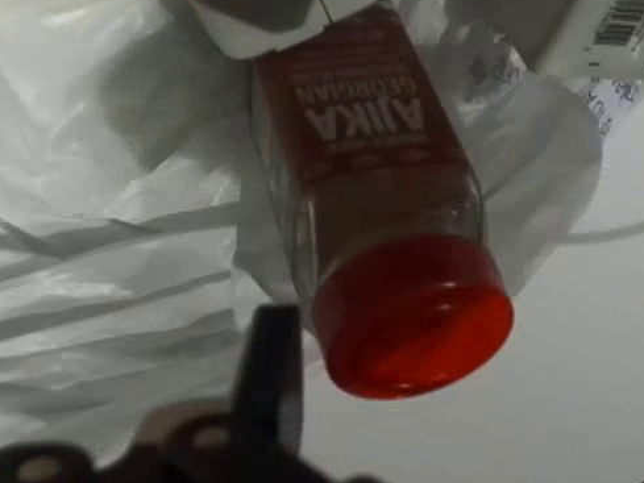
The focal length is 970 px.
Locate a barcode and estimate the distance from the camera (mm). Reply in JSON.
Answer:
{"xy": [626, 9], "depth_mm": 251}

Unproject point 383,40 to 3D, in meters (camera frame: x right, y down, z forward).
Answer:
(0.016, -0.052, 0.248)

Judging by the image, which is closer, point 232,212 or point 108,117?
point 108,117

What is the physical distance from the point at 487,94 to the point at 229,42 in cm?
8.9

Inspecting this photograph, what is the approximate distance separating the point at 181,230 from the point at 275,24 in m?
0.09

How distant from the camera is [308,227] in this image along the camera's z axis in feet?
0.72

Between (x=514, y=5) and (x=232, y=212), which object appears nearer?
(x=514, y=5)

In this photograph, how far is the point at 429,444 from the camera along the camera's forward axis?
48.7 centimetres

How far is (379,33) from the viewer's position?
249 millimetres

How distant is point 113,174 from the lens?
28.6 cm

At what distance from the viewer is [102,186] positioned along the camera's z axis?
28.7 cm

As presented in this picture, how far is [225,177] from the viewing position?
0.965 ft

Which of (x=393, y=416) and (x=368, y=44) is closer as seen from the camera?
(x=368, y=44)

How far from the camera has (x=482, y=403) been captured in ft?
1.54

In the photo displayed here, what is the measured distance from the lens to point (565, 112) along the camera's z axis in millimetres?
277

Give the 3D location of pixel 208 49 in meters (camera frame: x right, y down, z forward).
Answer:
(-0.031, -0.053, 0.268)

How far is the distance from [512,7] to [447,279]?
0.326 ft

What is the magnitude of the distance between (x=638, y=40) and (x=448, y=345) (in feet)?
0.36
